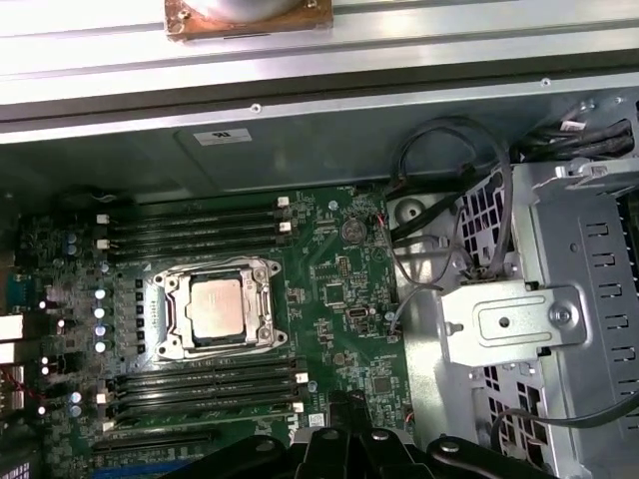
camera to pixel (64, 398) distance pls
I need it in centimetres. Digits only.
30.4
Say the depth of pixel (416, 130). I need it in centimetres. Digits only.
23.0
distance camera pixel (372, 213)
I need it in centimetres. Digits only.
32.9
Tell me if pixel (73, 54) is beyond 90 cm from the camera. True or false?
false
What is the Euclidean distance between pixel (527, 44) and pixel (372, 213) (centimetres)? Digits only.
22.2
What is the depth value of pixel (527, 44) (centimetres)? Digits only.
36.4
